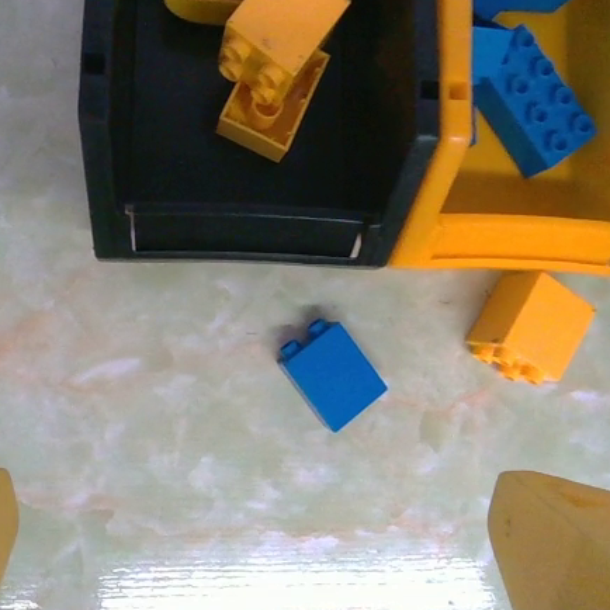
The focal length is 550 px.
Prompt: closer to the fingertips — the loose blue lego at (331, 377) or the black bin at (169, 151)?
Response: The loose blue lego.

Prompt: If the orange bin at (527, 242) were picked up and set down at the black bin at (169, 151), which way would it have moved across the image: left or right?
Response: Left.

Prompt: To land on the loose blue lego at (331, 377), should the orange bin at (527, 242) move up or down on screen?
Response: Down.

